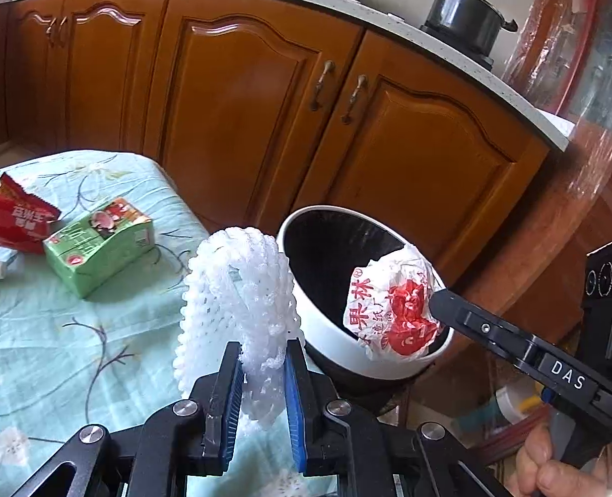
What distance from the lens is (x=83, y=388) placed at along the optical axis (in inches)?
5.34

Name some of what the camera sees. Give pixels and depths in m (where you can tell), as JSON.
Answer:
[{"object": "light-green floral tablecloth", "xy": [22, 333], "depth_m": 0.136}, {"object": "green carton", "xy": [98, 247], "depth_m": 0.181}, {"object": "white foam fruit net", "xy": [234, 303]}, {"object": "white bin", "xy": [325, 322], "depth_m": 0.211}, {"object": "red snack bag", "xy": [15, 217], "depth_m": 0.152}]

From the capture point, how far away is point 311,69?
0.541 metres

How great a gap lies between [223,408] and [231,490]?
103 mm

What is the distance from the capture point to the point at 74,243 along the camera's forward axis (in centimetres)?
17.8

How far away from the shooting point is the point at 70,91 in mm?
674

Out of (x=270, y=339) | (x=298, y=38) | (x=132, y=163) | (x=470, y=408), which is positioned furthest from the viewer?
(x=470, y=408)

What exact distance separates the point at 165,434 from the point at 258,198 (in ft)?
2.308

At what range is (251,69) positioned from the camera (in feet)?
1.851

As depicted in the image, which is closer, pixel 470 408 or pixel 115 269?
pixel 115 269

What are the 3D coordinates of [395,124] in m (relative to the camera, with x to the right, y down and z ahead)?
(0.182, -0.243, 0.563)

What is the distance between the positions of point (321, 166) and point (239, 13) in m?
0.378

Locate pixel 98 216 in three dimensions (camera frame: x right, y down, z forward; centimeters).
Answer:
(-16.1, -2.8, 20.5)

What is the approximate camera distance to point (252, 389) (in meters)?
0.110

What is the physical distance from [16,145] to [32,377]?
1423mm

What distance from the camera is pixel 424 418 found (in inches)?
29.83

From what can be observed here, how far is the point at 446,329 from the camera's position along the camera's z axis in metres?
0.281

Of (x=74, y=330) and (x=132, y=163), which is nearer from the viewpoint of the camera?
(x=74, y=330)
